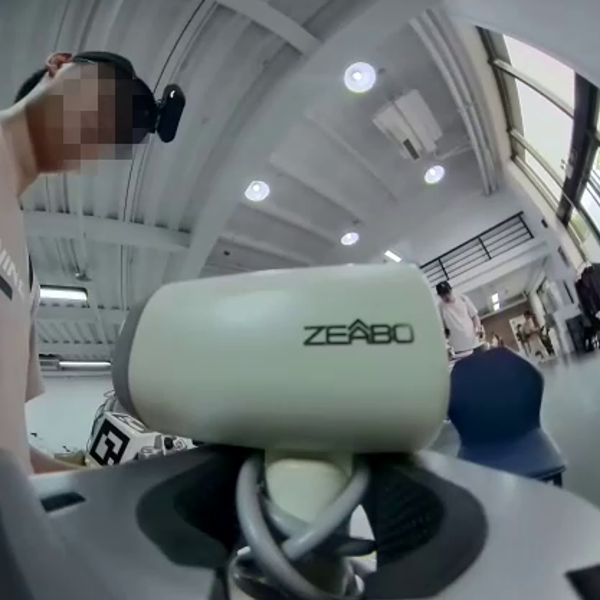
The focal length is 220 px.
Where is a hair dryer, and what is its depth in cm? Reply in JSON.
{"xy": [291, 360], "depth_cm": 6.5}
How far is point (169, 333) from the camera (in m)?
0.071
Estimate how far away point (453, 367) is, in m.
0.970
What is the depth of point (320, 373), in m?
0.063
